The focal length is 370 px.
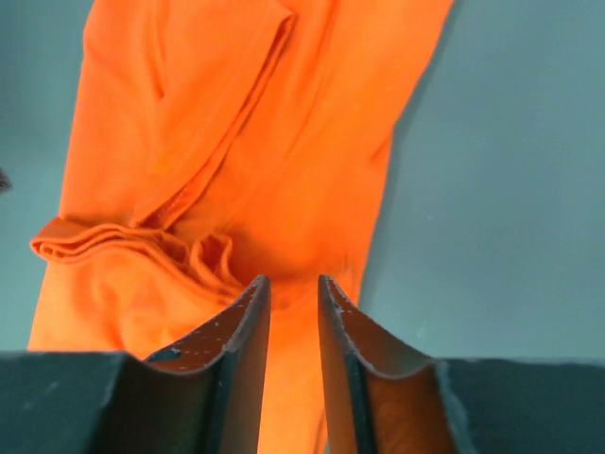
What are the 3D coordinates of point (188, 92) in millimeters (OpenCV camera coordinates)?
(-64, -78, 208)

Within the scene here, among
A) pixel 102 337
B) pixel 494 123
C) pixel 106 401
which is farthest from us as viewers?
pixel 102 337

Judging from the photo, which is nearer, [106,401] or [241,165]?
[106,401]

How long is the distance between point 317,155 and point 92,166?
5.67 inches

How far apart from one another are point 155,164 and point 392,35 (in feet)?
0.50

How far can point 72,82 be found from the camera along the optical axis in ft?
0.78

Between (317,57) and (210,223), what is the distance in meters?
0.11

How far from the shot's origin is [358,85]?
204mm

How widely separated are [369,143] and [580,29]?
12.1cm

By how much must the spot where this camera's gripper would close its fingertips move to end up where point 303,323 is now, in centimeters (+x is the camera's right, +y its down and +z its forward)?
(0.5, 3.4, 6.6)

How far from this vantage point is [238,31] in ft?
0.66

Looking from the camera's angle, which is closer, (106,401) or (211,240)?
(106,401)

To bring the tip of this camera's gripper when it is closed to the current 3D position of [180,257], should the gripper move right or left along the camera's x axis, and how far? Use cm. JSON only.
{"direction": "left", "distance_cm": 6.7}

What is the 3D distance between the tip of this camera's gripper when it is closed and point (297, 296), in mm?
68

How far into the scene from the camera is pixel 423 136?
0.682 feet

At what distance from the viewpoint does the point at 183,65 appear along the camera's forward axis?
20.5 cm

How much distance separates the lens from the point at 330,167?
0.694 feet

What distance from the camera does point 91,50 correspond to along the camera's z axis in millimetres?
224

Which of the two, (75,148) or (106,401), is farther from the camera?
(75,148)

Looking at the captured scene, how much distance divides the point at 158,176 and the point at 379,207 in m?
0.13

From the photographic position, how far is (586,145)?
19.5 centimetres

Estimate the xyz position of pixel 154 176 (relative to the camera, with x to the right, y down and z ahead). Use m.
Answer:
(-0.088, -0.032, 0.220)

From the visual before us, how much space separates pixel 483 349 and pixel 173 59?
0.24 m

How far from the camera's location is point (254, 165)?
21.8cm

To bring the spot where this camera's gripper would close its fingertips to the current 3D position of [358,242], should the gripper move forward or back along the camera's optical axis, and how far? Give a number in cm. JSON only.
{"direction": "forward", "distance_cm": 6.6}

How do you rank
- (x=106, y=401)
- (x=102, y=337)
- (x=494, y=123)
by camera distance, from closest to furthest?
(x=106, y=401), (x=494, y=123), (x=102, y=337)

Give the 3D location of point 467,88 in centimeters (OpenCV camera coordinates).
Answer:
(9.0, -7.8, 20.1)
